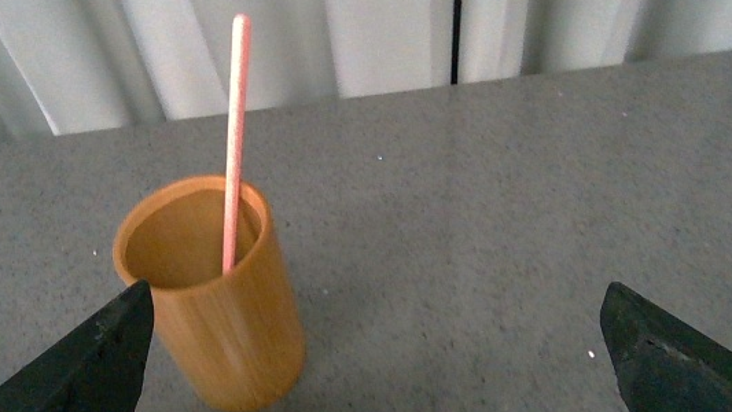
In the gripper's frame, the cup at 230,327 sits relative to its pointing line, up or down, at 0.130 metres down.
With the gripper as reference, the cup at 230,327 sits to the left.
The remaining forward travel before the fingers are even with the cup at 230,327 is 0.118 metres.
